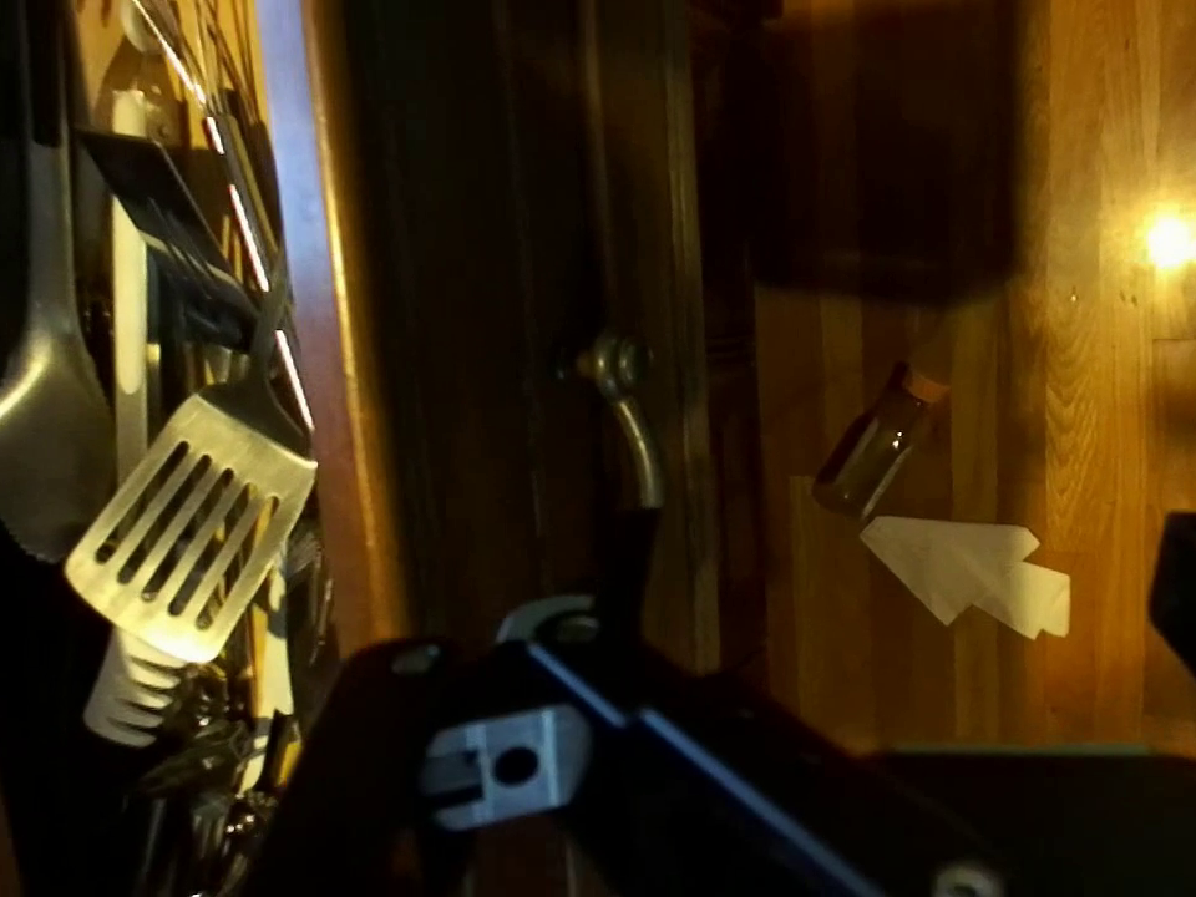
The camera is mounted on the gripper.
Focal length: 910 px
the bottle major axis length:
194 millimetres
